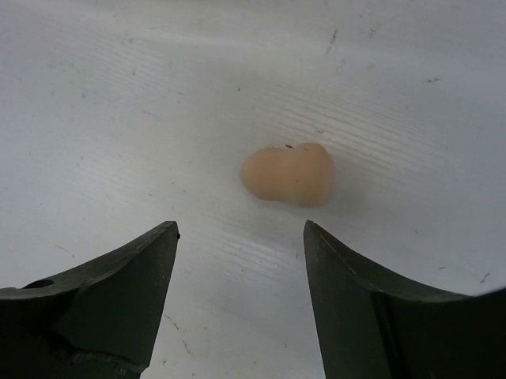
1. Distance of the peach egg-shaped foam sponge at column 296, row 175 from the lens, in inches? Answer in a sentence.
The z-distance from the camera to the peach egg-shaped foam sponge at column 296, row 175 is 6.4 in.
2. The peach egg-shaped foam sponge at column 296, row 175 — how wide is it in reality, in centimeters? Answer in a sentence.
Width-wise, the peach egg-shaped foam sponge at column 296, row 175 comes in at 2.8 cm.
